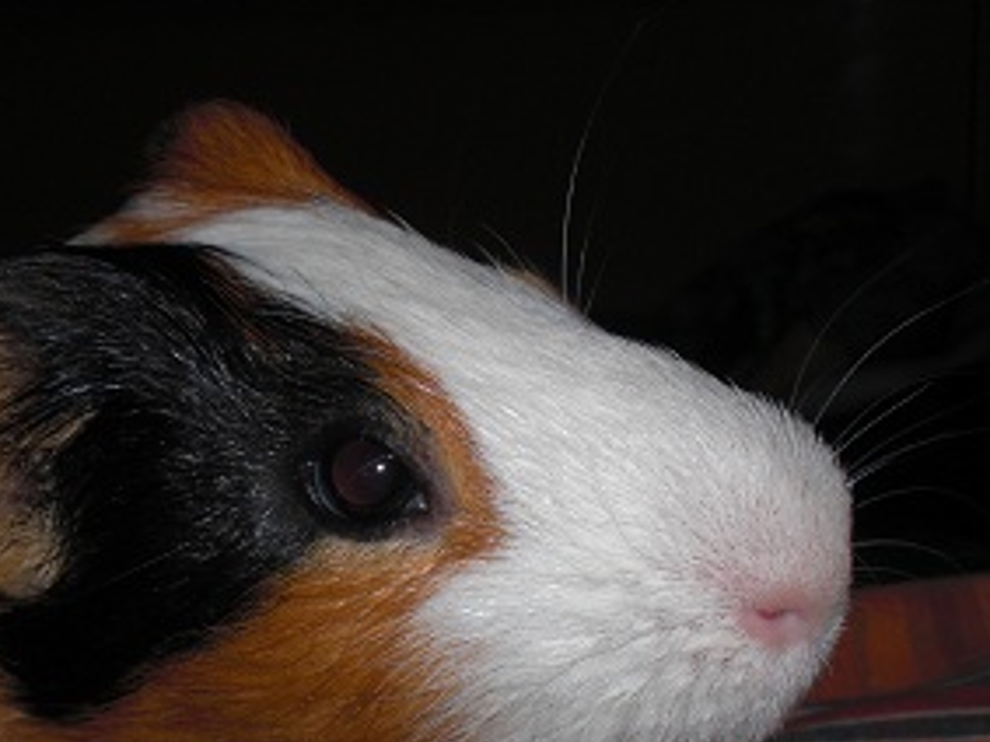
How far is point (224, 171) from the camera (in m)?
0.24
